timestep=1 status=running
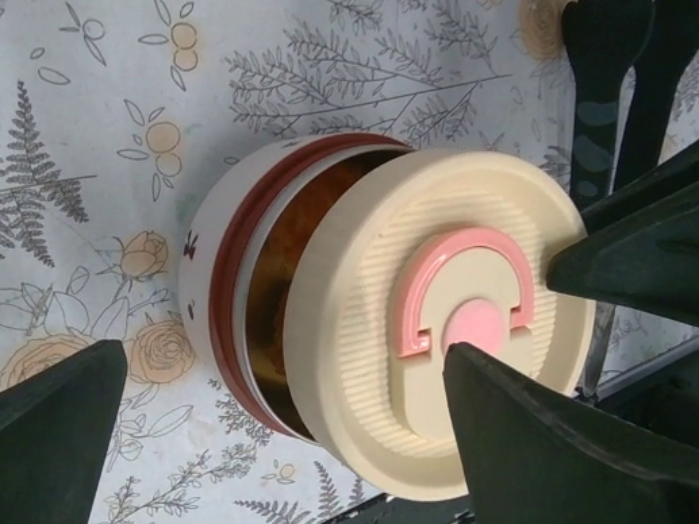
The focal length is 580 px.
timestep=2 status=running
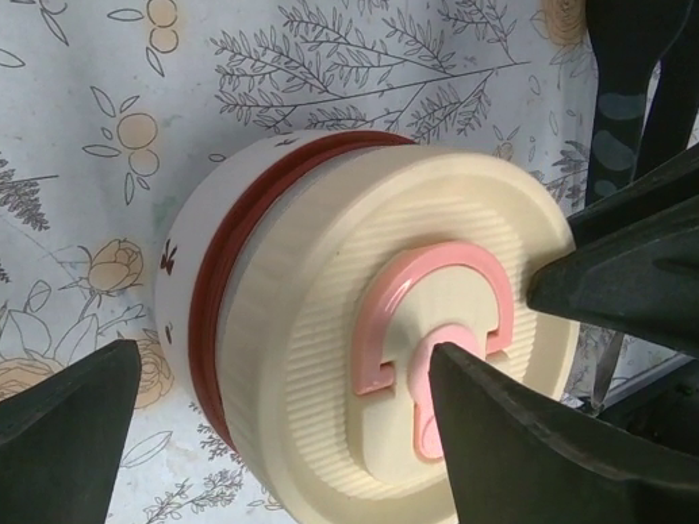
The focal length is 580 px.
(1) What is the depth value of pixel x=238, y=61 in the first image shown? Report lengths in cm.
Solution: 21.9 cm
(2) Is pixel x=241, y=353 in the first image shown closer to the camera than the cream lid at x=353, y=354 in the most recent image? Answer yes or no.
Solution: No
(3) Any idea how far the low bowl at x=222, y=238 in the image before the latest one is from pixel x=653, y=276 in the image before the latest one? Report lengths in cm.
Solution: 14.4 cm
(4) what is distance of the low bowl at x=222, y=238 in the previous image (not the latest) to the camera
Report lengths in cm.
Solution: 18.5 cm
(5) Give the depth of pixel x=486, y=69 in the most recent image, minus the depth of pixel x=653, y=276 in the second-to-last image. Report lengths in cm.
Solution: 5.7 cm
